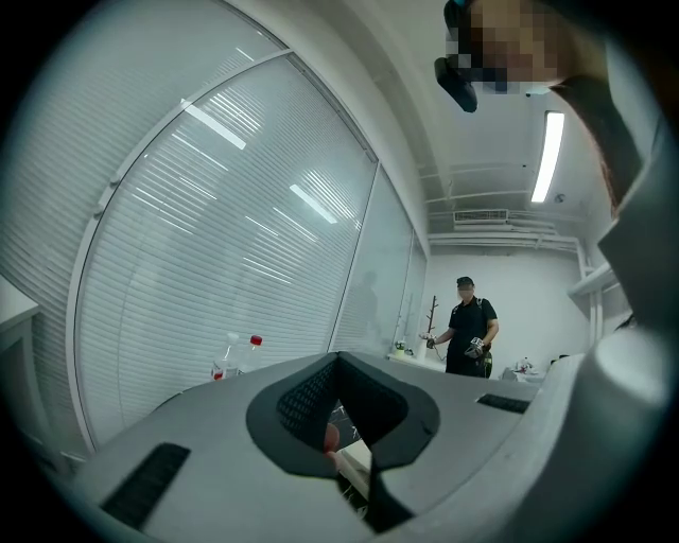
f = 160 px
[request] Distance, pixel 298,317 to pixel 407,136? Report lengths in centimetres. Tell me briefly.
[reply] The vector from pixel 298,317 to pixel 407,136 has a length of 257.0 cm.
[request] closer one? pixel 298,317 / pixel 351,331
Tell me briefly.
[reply] Of pixel 298,317 and pixel 351,331, the camera is closer to pixel 298,317.
[request] How far is pixel 335,210 from me, looking through this camera? Report lengths in centimetres. Tell me briefly.
[reply] The distance from the camera to pixel 335,210 is 86.7 cm.
[request] How much is the distance from pixel 292,262 to pixel 351,331? Report lengths in centimetres. Tell me briefly.
[reply] The estimated distance from pixel 351,331 to pixel 292,262 is 63.5 cm.
[request] Depth estimate for pixel 357,257, please. Report lengths in centimetres. Tell me briefly.
[reply] The estimated depth of pixel 357,257 from the camera is 102.0 cm.
[request] In this picture, how far from the camera is pixel 427,155? Report lengths in centimetres. Tell me briefly.
[reply] The distance between the lens and pixel 427,155 is 187.7 cm.
